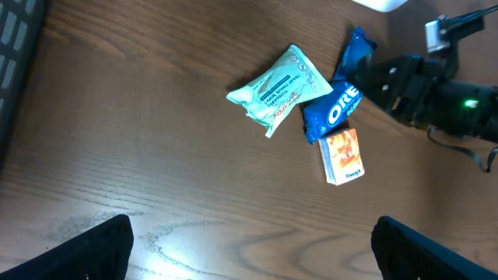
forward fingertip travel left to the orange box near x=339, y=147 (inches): 9.8
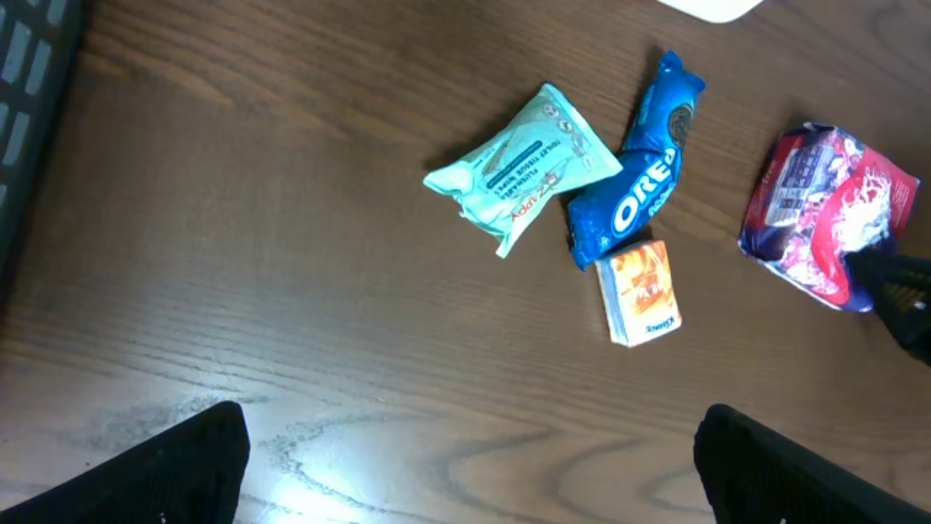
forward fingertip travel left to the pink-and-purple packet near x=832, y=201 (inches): 11.7
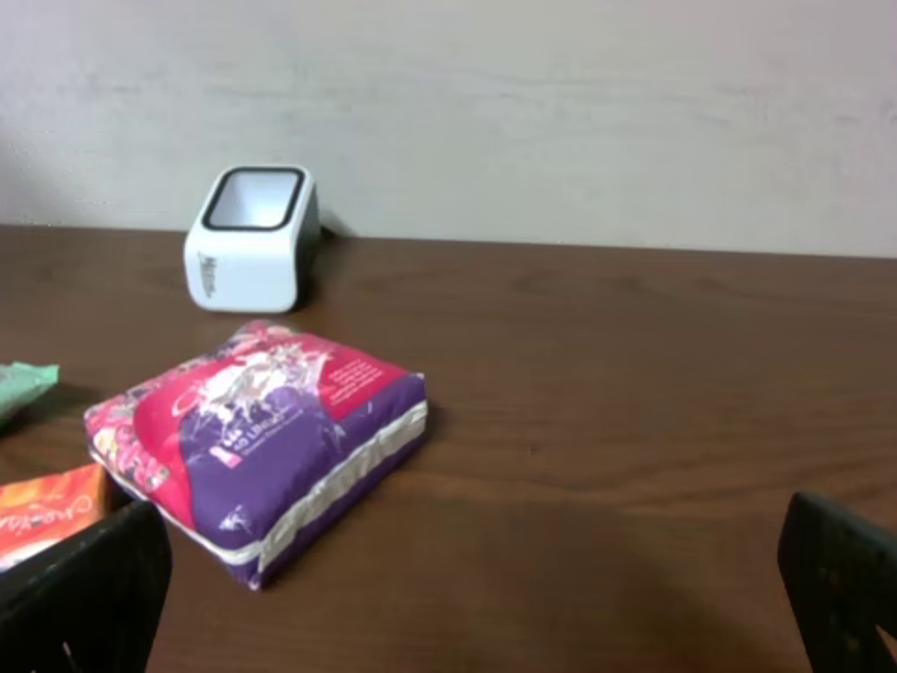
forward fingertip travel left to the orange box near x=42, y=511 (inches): 5.5
